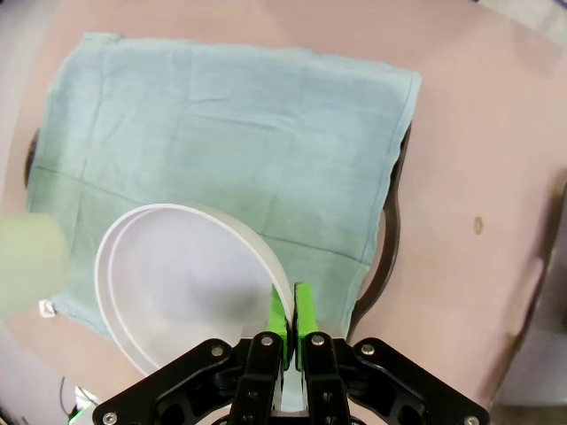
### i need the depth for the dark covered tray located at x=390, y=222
The picture puts the dark covered tray located at x=390, y=222 at a depth of 24.9 cm.

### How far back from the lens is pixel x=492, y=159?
The range from the camera to pixel x=492, y=159 is 26.0 cm.

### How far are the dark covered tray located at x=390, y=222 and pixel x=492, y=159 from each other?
The estimated distance from pixel x=492, y=159 to the dark covered tray located at x=390, y=222 is 12.7 cm.

